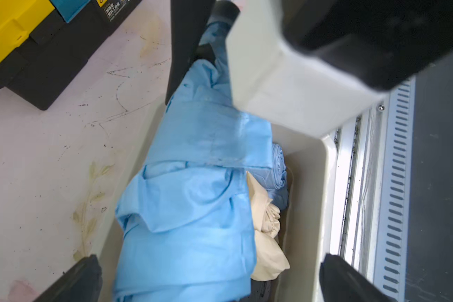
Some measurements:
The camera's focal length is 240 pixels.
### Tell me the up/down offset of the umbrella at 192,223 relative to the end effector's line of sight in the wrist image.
Up 2.0 centimeters.

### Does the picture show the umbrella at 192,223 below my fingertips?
No.

